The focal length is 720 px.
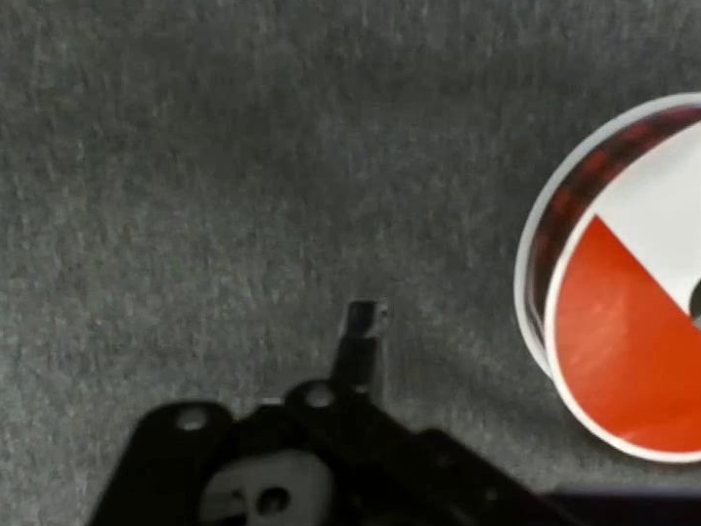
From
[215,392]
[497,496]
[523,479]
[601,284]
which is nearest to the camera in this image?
[497,496]

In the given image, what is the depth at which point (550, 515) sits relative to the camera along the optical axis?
7.9 centimetres

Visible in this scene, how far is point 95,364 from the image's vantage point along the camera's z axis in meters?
0.20

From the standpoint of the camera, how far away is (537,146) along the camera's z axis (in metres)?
0.18

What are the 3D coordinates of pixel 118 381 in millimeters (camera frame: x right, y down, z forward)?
(-59, 31, 197)

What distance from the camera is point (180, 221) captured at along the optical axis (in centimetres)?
18.3

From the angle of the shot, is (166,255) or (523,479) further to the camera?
(523,479)

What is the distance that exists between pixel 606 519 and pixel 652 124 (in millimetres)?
117

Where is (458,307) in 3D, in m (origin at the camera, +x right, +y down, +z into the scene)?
(0.030, 0.012, 0.199)

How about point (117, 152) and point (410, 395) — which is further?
point (410, 395)

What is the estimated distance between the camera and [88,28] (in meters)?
0.17

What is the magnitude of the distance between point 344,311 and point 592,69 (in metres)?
0.09

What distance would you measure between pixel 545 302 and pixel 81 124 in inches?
4.55

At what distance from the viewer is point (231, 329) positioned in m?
0.20

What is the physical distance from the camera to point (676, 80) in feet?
0.59

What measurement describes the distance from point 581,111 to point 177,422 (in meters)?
0.13

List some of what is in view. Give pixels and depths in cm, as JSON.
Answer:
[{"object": "table", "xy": [117, 142], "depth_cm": 17.5}, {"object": "tape", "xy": [680, 240], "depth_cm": 16.7}]

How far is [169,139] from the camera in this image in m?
0.18
